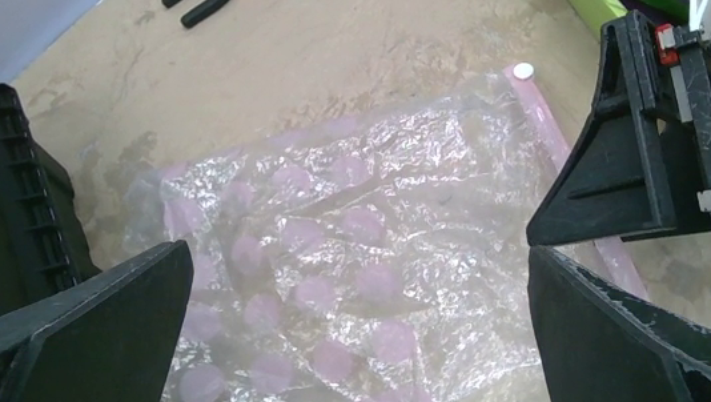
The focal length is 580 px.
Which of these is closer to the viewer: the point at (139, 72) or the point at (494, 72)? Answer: point at (494, 72)
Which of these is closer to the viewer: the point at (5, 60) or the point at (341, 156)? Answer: point at (341, 156)
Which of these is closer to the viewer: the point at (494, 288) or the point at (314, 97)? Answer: point at (494, 288)
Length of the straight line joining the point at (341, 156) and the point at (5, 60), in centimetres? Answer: 38.2
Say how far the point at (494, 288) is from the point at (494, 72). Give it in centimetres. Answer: 19.0
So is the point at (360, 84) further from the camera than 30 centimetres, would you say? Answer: yes
